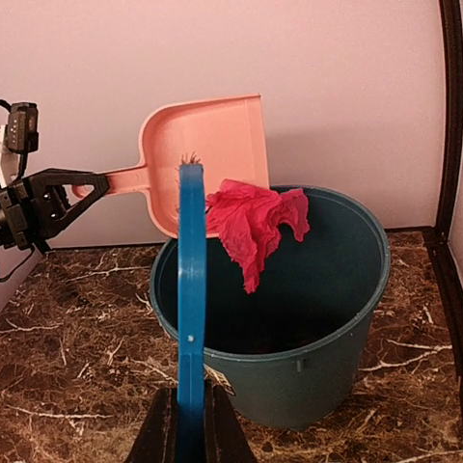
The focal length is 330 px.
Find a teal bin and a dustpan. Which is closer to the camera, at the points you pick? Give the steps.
Teal bin: pixel (340, 265), depth: about 40.2 cm
Dustpan: pixel (218, 132), depth: about 32.5 cm
Depths: 32.5 < 40.2
Closer: dustpan
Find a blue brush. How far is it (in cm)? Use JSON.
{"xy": [192, 211], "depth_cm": 9.5}
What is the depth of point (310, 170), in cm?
64.9
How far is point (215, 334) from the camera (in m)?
0.447
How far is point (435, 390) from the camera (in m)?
0.355
